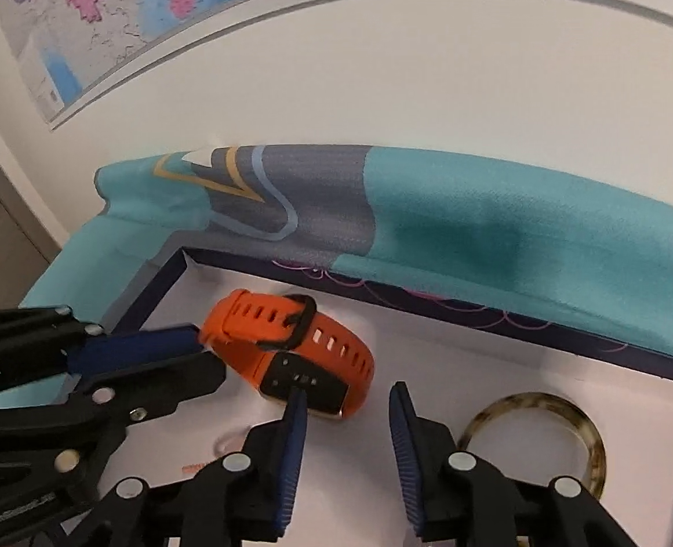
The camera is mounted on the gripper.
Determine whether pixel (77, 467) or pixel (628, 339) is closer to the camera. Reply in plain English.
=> Pixel (77, 467) is nearer the lens.
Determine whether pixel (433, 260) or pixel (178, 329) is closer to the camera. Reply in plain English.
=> Pixel (178, 329) is nearer the lens.
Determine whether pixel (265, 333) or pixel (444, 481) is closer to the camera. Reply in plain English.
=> Pixel (444, 481) is nearer the lens.
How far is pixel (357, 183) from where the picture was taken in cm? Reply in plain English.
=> It's 20.6 cm away.
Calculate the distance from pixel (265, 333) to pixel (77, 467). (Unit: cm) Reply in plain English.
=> It's about 7.1 cm.
